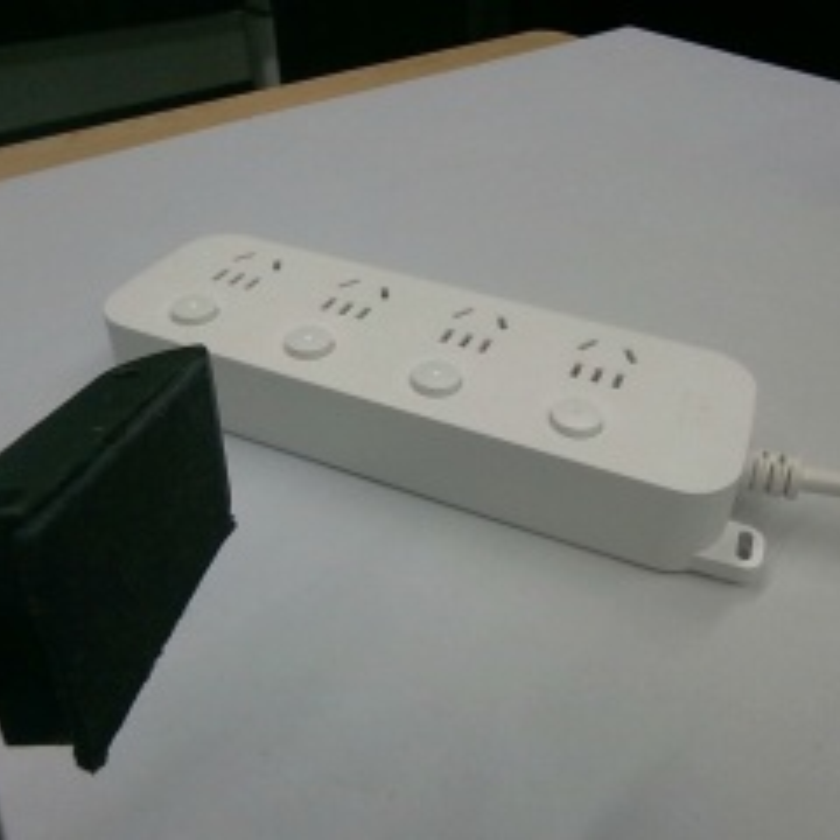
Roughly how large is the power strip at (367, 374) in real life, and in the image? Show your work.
Actual size: about 20.1 cm
Endpoints: (106, 303), (741, 476)
Size in the image = sqrt((741 - 106)^2 + (476 - 303)^2) = 658 px
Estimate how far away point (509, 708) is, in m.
0.177
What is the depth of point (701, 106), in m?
0.535
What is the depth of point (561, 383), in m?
0.225
